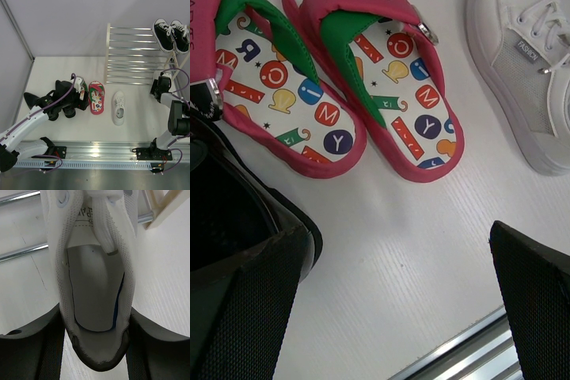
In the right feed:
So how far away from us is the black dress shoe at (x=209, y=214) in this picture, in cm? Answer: Approx. 28.8 cm
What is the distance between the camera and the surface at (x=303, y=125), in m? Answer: Approx. 0.294 m
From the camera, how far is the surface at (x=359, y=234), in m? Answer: Approx. 0.332 m
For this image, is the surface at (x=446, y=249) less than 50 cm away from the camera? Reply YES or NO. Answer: YES
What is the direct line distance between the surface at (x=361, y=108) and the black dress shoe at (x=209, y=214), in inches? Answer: Approx. 6.8 in
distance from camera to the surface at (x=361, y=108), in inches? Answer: Approx. 12.2 in
